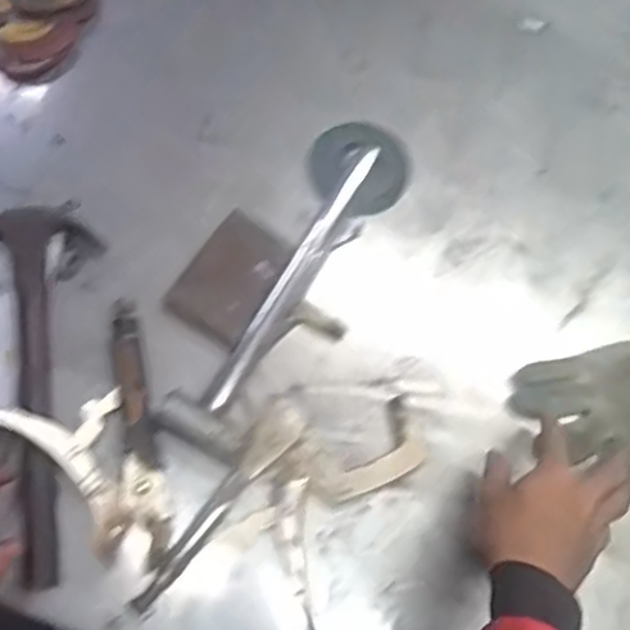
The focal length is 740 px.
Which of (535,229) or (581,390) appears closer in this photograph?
(581,390)

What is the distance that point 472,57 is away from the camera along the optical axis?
77.2 centimetres

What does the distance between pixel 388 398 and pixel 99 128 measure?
377 millimetres

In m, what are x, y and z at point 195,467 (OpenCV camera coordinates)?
(-0.098, 0.125, 0.612)

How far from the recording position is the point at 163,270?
0.67 meters

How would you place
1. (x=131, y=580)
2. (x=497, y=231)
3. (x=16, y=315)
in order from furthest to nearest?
(x=497, y=231)
(x=16, y=315)
(x=131, y=580)

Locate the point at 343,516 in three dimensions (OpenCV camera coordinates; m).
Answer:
(0.022, 0.162, 0.609)

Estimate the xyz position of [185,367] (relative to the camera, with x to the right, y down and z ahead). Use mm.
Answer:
(-110, 44, 625)

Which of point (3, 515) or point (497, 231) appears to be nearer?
point (3, 515)

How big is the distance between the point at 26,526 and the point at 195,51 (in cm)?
46.9

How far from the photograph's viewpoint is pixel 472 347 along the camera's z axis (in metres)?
0.67

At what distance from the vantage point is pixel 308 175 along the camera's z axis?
27.67 inches

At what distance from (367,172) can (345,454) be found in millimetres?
250

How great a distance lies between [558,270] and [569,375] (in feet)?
0.34

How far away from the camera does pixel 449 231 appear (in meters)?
0.70

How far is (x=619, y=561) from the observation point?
0.63 meters

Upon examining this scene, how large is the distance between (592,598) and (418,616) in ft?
0.47

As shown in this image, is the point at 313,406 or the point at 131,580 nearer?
the point at 131,580

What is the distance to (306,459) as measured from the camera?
60.7 centimetres

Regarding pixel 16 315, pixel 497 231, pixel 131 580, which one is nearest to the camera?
pixel 131 580

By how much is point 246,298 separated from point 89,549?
23.8 cm

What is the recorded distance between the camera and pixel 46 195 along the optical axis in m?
0.67

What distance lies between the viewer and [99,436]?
59.2 cm
